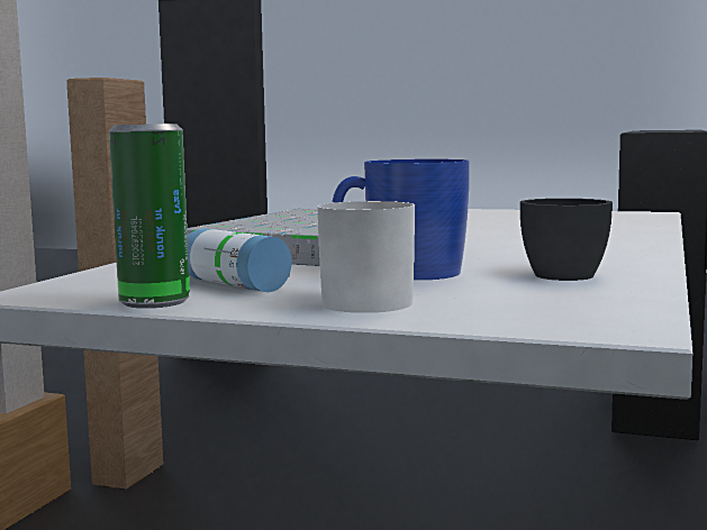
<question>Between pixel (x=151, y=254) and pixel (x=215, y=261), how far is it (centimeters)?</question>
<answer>8</answer>
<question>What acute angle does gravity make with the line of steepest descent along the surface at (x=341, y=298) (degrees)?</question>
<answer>2</answer>
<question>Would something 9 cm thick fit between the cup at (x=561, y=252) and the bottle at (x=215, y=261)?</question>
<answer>Yes</answer>
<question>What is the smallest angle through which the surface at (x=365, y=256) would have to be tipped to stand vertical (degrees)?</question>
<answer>2</answer>
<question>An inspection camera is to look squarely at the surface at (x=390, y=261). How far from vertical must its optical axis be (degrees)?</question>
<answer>88</answer>
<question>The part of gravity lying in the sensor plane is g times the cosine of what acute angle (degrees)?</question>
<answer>9</answer>
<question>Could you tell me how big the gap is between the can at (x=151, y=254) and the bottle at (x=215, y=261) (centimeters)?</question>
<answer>4</answer>
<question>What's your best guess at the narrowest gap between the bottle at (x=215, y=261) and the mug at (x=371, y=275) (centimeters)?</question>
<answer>3</answer>
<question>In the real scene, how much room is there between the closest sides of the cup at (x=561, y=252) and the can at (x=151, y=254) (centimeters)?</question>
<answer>28</answer>
